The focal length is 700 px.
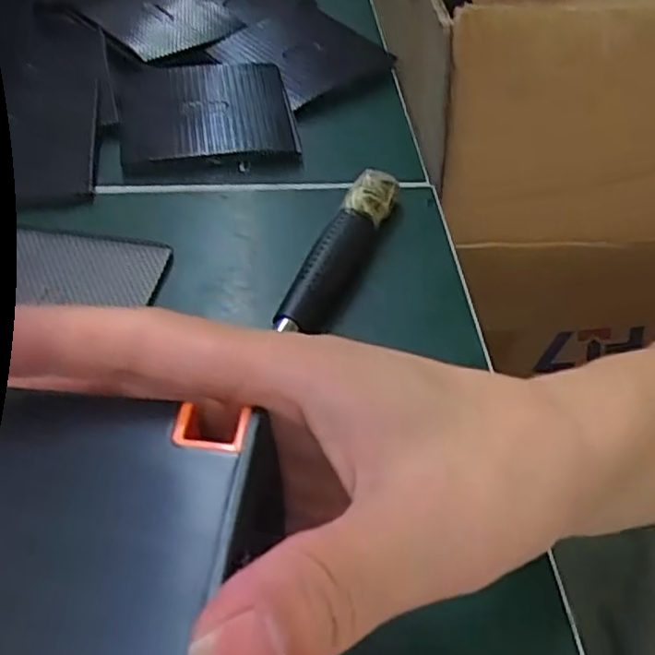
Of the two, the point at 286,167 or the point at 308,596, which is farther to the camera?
the point at 286,167

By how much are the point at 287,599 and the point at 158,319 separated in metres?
0.07

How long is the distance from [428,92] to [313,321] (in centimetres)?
16.9

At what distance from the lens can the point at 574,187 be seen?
484mm

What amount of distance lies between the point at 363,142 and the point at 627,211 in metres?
0.20

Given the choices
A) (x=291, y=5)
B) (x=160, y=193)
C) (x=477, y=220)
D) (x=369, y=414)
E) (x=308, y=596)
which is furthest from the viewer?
(x=291, y=5)

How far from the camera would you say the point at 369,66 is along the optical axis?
0.51m

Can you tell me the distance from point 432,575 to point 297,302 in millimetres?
201

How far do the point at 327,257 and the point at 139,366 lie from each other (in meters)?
0.21

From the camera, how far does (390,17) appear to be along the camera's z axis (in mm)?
495

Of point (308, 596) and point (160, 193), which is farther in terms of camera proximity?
point (160, 193)

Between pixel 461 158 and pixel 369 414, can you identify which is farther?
pixel 461 158

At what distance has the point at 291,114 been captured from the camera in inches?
18.11

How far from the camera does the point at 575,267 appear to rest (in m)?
0.50

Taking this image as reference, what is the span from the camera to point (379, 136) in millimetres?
463

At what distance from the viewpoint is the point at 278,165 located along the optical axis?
0.43 m

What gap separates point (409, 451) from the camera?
6.39 inches

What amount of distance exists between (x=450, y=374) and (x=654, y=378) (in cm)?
8.8

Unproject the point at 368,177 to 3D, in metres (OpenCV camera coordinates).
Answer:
(0.024, -0.086, 0.401)

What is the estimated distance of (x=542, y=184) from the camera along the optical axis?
1.558 feet

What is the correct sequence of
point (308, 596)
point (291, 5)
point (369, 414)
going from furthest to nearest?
point (291, 5)
point (369, 414)
point (308, 596)

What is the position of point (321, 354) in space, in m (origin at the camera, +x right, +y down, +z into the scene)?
(-0.001, 0.007, 0.169)

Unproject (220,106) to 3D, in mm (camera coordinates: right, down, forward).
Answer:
(-69, -142, 447)
